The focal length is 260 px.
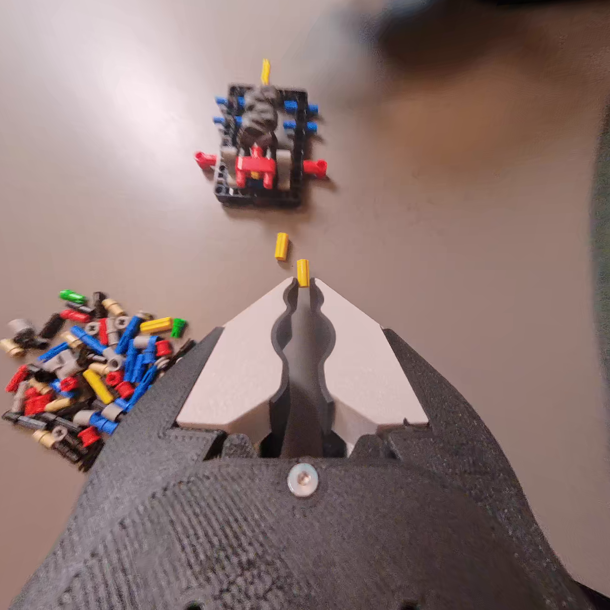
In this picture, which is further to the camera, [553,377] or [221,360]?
[553,377]

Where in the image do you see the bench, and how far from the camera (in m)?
(462, 264), 0.172 m

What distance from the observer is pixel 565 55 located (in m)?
0.204

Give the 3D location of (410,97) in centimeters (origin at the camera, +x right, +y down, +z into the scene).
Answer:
(7.9, -15.6, 19.3)

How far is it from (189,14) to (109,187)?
0.153m

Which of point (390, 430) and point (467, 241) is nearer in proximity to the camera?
point (390, 430)

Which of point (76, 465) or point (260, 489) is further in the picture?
point (76, 465)

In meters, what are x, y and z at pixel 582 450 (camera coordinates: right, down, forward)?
(0.167, 0.088, 0.154)

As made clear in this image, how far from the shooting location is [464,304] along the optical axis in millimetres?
167

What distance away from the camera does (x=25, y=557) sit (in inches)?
5.31

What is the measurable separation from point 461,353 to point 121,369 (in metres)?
0.205

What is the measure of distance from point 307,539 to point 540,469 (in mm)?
186

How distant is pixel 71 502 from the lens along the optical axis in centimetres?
14.0

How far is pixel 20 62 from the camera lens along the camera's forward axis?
0.184 m

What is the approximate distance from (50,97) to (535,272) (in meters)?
0.358

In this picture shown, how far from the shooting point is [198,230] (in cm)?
16.9

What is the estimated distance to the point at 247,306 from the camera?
0.531 ft

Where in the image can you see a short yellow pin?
[302, 272]

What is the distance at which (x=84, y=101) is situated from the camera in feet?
0.594
